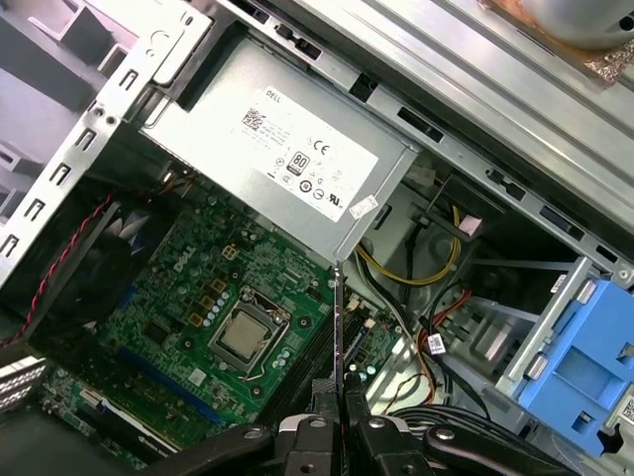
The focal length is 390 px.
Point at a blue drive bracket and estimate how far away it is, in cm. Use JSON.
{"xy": [581, 384], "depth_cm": 20.6}
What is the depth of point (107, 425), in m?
0.345
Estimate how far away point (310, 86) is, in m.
0.216
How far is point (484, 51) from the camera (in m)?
0.376
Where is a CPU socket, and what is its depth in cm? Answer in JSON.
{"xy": [243, 339], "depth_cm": 34.7}
